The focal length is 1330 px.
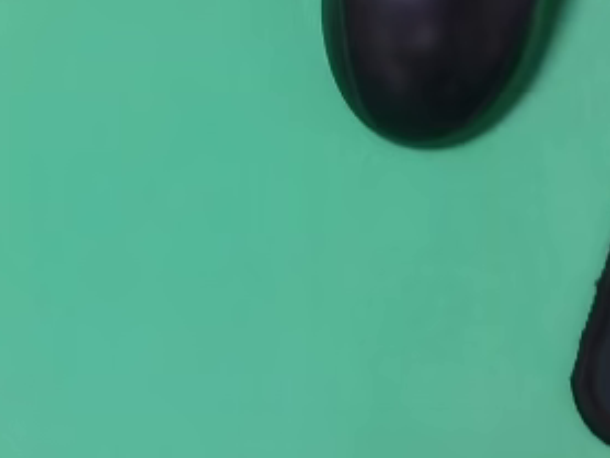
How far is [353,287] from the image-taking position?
350 millimetres

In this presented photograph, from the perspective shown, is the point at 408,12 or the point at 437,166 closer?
the point at 408,12

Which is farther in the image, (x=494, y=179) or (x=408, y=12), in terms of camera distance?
(x=494, y=179)

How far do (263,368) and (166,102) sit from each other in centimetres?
7.5

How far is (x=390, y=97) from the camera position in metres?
0.331

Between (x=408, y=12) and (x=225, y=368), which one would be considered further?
(x=225, y=368)

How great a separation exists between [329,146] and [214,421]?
78 mm

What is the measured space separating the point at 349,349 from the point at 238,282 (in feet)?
0.110

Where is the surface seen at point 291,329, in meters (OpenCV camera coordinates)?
(-0.003, 0.026, 0.349)

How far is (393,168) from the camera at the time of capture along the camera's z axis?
13.85 inches

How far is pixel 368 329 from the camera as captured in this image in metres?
0.349

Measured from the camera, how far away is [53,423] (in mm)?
348

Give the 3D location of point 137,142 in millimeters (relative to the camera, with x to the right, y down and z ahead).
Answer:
(-44, -23, 353)

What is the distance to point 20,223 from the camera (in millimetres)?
352

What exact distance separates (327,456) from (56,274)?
0.281 feet

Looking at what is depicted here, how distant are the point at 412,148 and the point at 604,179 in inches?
1.96

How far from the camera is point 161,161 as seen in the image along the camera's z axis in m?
0.352

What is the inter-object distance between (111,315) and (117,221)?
0.082 feet

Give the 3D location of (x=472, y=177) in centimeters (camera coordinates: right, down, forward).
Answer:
(4.4, -1.4, 35.2)

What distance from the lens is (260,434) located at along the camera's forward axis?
0.348 m

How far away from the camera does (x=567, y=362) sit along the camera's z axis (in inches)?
13.71
